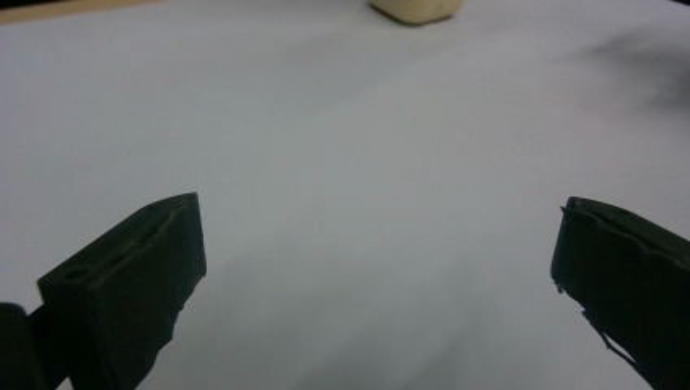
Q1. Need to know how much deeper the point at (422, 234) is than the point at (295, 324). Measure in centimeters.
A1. 3.5 cm

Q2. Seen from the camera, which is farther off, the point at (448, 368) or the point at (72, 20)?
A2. the point at (72, 20)

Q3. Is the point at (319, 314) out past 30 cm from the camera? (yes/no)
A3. no

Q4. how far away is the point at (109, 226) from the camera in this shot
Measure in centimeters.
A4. 16.6 cm

